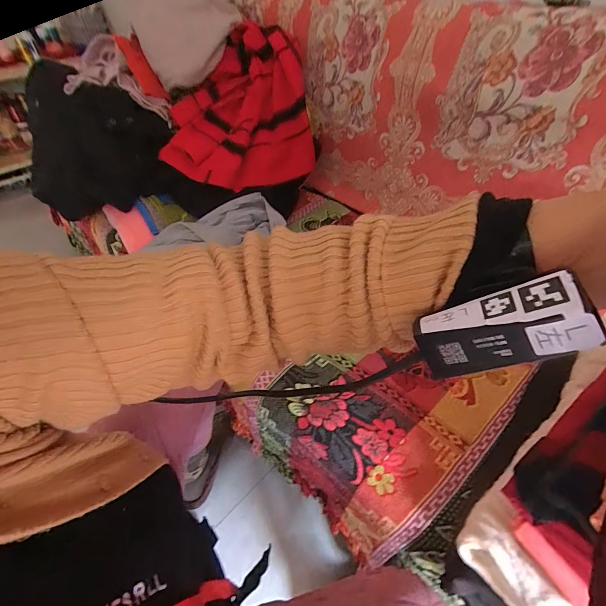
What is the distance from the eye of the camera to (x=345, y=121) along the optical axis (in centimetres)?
82.1

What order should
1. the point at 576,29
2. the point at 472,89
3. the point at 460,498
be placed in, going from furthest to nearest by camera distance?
the point at 472,89
the point at 576,29
the point at 460,498

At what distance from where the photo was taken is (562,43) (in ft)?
1.68

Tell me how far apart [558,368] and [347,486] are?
39.3cm

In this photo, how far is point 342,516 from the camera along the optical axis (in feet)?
1.94

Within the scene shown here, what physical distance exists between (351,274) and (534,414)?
1.635 ft

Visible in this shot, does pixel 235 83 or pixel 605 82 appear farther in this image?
pixel 235 83

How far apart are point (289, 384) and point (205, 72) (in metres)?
0.72

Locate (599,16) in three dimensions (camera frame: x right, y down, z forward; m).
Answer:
(0.439, -0.425, 0.487)

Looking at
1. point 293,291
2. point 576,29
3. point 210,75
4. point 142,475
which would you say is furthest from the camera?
point 210,75

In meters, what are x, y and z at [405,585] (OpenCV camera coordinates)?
(0.109, 0.300, 0.349)

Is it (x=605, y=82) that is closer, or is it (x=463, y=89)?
(x=605, y=82)

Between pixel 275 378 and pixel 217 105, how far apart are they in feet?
2.06

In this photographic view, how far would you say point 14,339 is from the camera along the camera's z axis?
0.468 ft

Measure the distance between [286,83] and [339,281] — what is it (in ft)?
2.63

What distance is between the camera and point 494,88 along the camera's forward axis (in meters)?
0.58

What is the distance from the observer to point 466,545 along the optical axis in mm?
364

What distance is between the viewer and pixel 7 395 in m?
0.15

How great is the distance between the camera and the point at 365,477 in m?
0.49

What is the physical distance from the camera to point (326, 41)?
77.2cm

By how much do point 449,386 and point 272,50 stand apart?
31.71 inches

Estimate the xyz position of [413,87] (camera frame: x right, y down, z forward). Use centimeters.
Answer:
(22.6, -44.0, 67.1)
